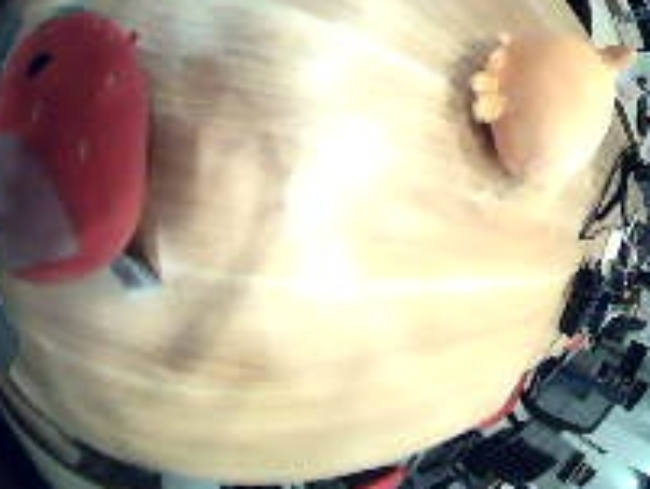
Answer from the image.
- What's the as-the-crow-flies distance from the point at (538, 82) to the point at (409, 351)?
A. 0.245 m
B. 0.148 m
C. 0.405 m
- A
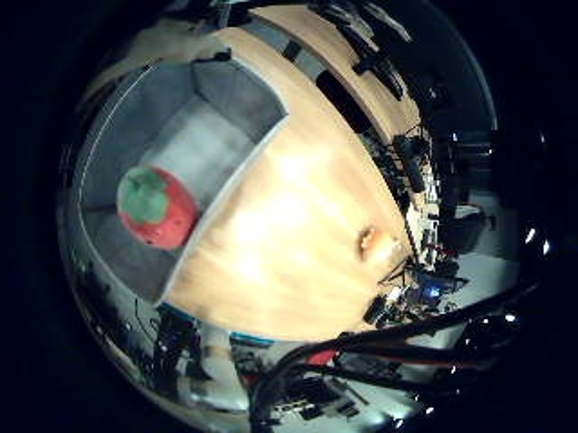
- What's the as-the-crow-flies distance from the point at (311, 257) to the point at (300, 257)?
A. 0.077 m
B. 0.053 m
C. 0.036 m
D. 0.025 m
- C
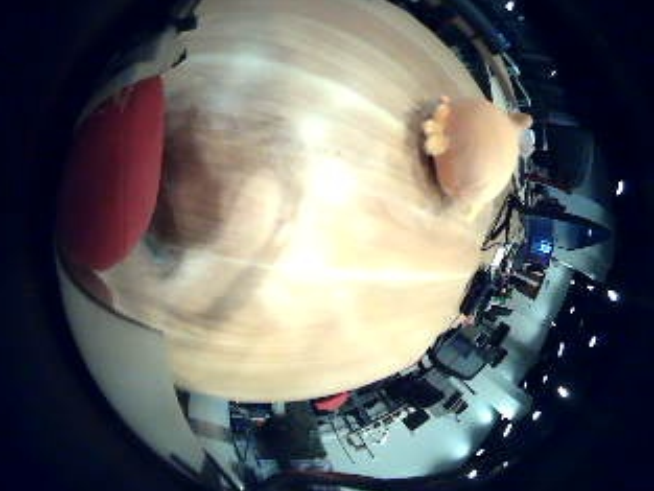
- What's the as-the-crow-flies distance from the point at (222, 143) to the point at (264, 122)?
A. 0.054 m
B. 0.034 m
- B
